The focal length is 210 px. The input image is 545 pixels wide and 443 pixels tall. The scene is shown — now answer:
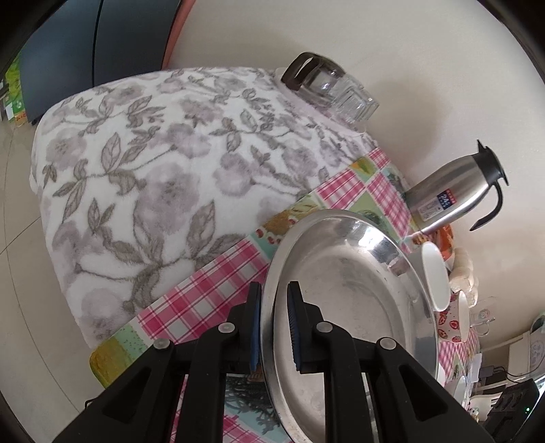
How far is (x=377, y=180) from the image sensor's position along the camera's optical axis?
1.247 feet

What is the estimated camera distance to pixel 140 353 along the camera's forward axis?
11.4cm

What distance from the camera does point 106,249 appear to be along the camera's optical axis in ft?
0.437

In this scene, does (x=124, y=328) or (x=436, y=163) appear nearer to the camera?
(x=124, y=328)

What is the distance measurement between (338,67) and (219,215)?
1.460 ft

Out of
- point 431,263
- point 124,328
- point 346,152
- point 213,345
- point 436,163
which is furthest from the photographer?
point 436,163

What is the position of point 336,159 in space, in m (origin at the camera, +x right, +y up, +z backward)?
(0.114, 0.132, -0.342)

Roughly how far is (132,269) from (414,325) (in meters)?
0.295

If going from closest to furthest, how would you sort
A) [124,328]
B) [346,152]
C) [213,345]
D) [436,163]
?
[213,345]
[124,328]
[346,152]
[436,163]

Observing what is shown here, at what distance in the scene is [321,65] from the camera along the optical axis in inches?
13.08

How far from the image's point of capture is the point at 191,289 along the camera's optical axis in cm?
15.4

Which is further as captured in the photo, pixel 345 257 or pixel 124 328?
pixel 345 257

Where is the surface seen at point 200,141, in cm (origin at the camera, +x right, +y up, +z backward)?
(-8.5, 11.0, -22.2)

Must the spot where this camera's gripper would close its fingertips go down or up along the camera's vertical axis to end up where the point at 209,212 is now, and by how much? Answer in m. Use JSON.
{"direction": "up", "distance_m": 0.055}

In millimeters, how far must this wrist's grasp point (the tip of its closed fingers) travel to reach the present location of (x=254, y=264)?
62

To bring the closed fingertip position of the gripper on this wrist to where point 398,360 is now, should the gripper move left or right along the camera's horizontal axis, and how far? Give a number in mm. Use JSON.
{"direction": "right", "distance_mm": 46}

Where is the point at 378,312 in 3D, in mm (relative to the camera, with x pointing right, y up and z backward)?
(115, -85, -194)

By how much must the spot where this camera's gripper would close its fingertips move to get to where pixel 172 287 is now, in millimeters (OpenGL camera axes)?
(-78, -8, -19)

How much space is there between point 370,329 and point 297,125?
33.1 cm

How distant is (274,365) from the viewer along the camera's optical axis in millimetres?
87

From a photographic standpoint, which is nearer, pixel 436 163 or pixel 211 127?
pixel 211 127

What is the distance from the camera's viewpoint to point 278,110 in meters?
0.332

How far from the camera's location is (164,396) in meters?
0.044

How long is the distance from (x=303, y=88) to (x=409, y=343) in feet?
1.668

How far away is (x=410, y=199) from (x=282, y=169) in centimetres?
35.8

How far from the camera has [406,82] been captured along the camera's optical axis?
37.0 cm

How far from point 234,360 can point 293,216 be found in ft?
0.612
